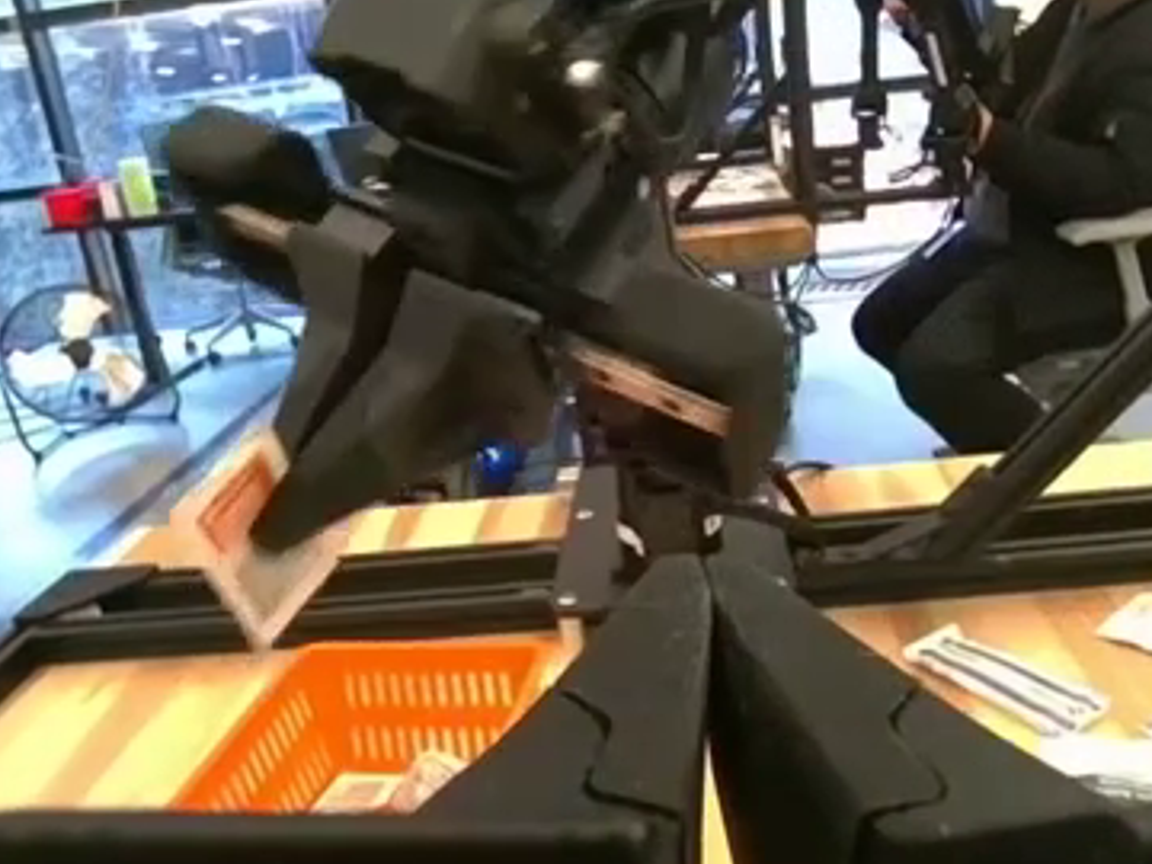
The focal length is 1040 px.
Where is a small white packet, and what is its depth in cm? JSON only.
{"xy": [1057, 705], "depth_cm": 45.0}
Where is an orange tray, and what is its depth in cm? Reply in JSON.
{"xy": [366, 705], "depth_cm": 46.0}
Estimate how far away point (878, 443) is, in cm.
258.1
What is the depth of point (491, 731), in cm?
44.9
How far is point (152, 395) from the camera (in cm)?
429.4
